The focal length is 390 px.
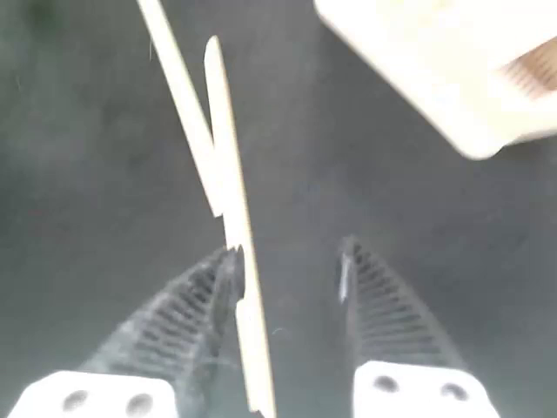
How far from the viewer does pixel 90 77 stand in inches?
7.93

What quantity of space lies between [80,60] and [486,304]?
25.8cm

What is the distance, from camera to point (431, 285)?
0.736ft

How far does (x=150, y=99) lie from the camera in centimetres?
20.5

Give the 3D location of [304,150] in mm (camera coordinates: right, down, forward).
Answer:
(17, -29, 215)

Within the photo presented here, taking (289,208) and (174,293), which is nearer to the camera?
(174,293)

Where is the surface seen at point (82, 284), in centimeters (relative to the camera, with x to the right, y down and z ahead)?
(-9.5, 4.0, 19.8)

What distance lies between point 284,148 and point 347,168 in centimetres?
3.7

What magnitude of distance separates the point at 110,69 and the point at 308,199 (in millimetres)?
122

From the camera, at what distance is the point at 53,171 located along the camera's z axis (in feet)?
0.649

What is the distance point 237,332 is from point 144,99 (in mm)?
130

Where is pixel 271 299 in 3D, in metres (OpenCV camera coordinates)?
(-0.001, 0.051, 0.211)

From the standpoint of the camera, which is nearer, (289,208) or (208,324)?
(208,324)

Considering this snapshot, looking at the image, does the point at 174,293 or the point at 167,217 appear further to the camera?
the point at 167,217

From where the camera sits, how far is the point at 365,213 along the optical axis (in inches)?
8.64

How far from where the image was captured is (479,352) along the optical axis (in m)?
0.228

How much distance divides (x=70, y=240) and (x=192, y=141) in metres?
0.078

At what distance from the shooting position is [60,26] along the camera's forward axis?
201mm

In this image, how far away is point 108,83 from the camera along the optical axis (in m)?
0.202

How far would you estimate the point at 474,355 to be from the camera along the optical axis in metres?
0.228

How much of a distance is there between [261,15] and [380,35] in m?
0.067
